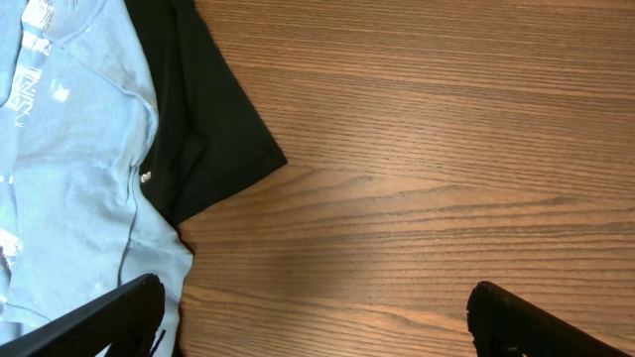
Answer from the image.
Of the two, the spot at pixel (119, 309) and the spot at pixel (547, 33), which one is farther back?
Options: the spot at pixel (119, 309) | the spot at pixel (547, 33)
the spot at pixel (547, 33)

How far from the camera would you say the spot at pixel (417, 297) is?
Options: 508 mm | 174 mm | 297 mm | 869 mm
297 mm

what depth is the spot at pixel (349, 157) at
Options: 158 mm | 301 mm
301 mm

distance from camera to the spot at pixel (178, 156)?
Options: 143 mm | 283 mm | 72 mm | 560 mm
283 mm

